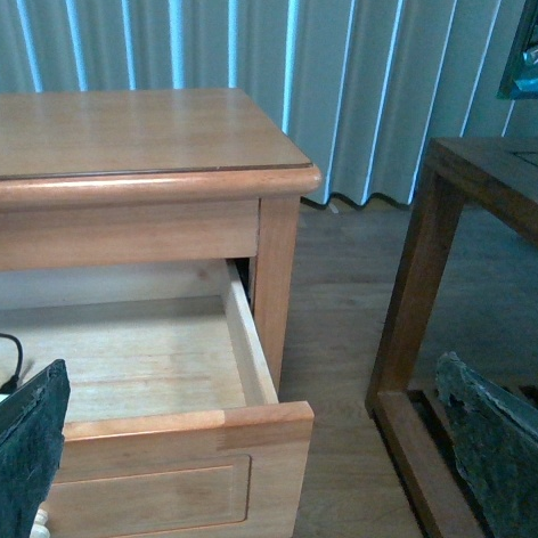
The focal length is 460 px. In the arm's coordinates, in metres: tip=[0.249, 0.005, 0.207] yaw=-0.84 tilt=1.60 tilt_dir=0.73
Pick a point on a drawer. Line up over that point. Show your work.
Drawer: at (238, 323)
Spot straight below the gripper: below the picture
Offset right in the picture ≈ 0.015 m
Offset up in the picture ≈ 0.276 m
Picture right, in the arm's axes = (cos(yaw), sin(yaw)) = (cos(-0.84), sin(-0.84)) = (0.667, -0.745)
Picture up, in the arm's axes = (-sin(yaw), cos(yaw)) = (0.745, 0.667)
Move = offset right × picture right + offset up × picture up = 0.015 × (0.667, -0.745) + 0.276 × (0.745, 0.667) = (0.216, 0.173) m
Goal = tip + move = (0.249, 0.005) + (0.216, 0.173) = (0.465, 0.178) m
Distance to move = √(0.216² + 0.173²) = 0.277 m
Already lined up (within 0.02 m)? 0.277 ≥ 0.02, so no
